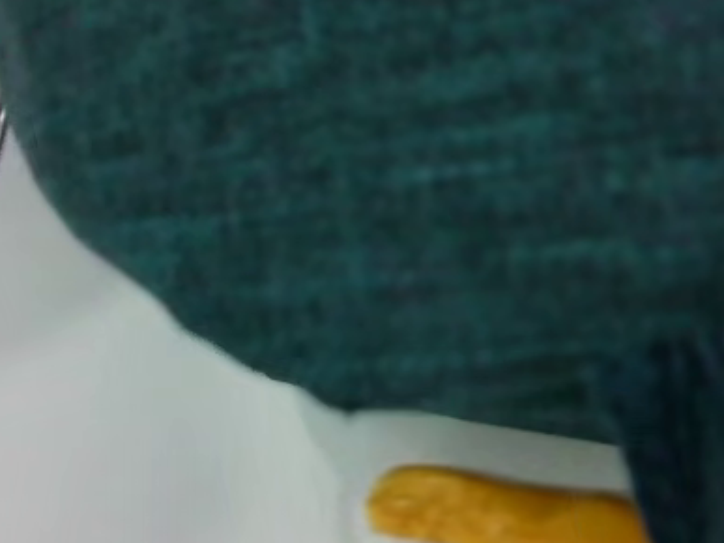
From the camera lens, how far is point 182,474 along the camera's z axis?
235mm

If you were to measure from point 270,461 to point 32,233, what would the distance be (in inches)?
2.96

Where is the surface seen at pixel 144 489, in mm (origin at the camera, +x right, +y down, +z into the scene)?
(-44, 44, 235)

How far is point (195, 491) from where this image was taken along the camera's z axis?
0.233 meters

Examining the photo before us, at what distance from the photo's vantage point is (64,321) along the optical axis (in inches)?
9.83

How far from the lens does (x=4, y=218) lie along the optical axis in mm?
259

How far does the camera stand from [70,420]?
243mm

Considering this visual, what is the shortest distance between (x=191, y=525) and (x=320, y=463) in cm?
2.9

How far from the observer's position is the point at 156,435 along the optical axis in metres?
0.238

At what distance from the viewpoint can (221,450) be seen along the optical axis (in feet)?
0.768

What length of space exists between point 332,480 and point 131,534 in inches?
1.67

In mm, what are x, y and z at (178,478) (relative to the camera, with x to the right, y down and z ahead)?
(-37, 42, 235)

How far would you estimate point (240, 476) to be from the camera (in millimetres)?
232

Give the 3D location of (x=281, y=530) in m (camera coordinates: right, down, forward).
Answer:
(-0.016, 0.052, 0.227)

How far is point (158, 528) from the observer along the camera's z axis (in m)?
0.233
